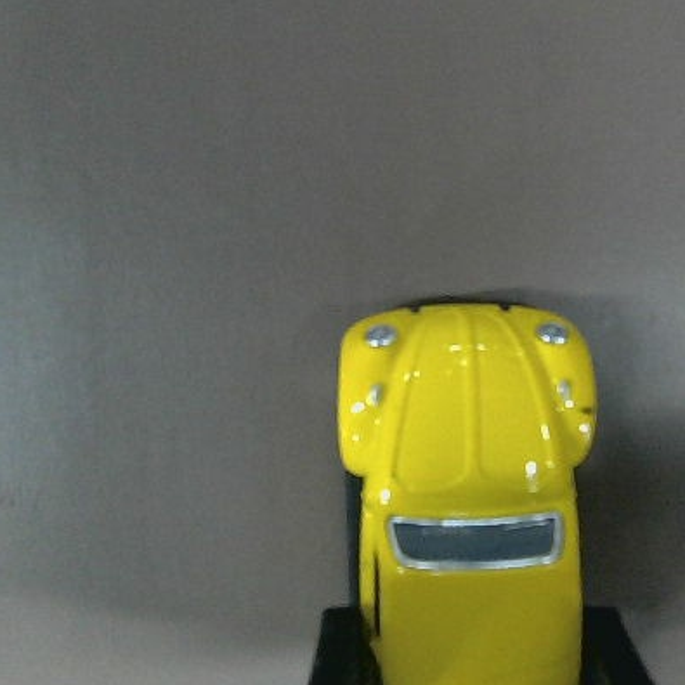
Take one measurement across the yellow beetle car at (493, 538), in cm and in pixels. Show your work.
True size ≈ 3.8 cm
Endpoints: (359, 538), (576, 538)
Size in pixels = 576 - 359 = 217 px
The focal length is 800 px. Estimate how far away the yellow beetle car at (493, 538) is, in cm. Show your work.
Distance from the camera = focal length · true size / size in pixels = 800 · 3.8 / 217 = 14.0 cm
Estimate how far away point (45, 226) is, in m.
0.16
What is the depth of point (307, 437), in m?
0.17
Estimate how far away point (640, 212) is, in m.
0.17
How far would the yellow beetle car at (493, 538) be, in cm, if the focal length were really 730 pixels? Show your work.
Distance from the camera = focal length · true size / size in pixels = 730 · 3.8 / 217 = 12.8 cm
